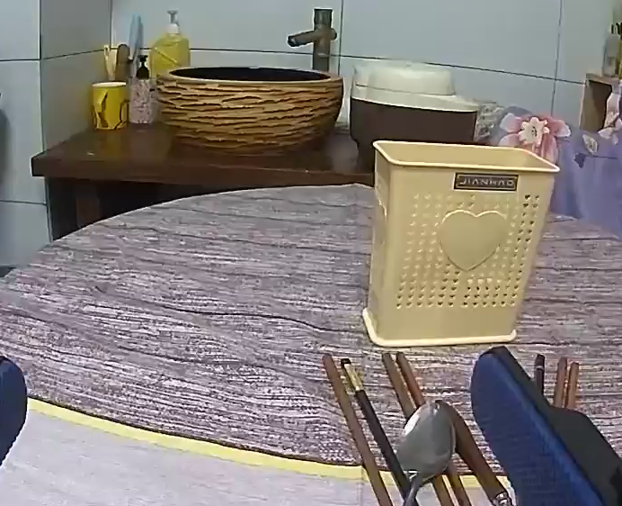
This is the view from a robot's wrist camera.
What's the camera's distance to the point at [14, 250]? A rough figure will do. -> Approx. 109 centimetres
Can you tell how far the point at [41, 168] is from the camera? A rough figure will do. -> Approx. 95 centimetres
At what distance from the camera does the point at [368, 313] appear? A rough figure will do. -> Approx. 48 centimetres
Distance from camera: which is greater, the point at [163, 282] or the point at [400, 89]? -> The point at [400, 89]
